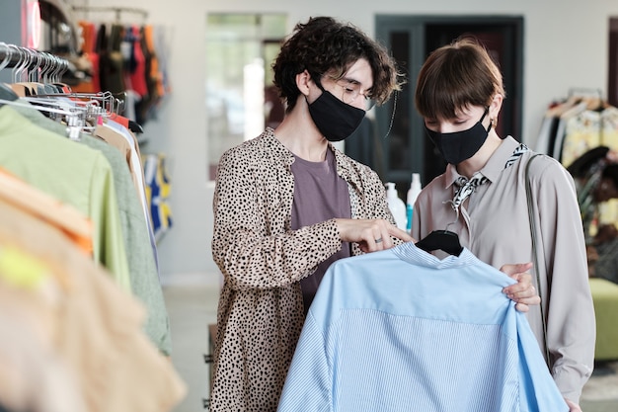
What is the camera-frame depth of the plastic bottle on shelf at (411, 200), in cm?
316.6
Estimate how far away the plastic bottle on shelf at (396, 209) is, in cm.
317.8
